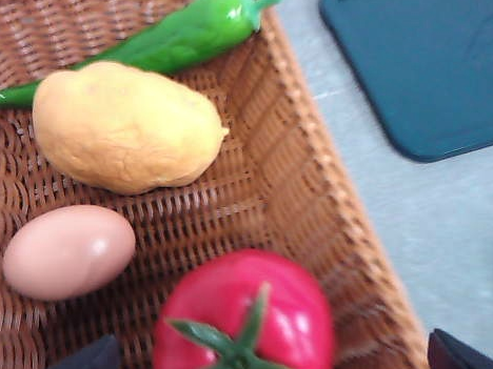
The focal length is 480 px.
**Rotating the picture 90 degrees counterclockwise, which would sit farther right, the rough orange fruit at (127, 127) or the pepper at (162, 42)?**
the rough orange fruit

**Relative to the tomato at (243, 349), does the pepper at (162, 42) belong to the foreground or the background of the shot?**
the background

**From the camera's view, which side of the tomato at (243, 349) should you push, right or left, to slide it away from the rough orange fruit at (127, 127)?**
left

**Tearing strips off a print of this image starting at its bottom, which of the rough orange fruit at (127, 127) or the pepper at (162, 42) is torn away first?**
the rough orange fruit

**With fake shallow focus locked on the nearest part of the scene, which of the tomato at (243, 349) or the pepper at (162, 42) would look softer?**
the pepper

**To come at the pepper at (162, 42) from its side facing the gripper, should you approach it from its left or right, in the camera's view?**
right

